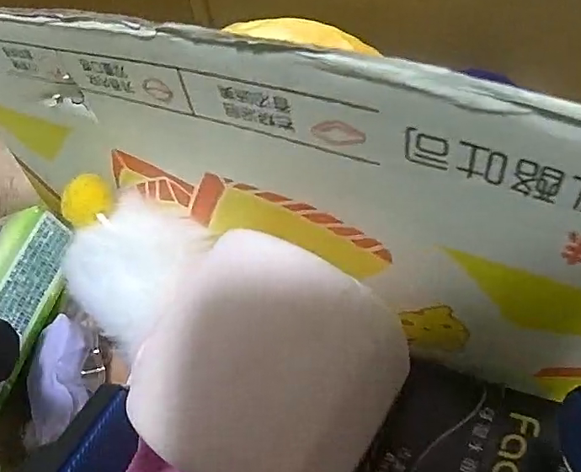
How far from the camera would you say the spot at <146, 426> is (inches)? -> 3.8
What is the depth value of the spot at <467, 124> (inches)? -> 3.0
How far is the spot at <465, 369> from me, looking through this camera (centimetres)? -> 14.4
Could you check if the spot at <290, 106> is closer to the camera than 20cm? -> Yes
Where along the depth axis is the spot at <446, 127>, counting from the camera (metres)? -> 0.078
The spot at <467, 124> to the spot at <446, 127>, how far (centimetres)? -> 0.4
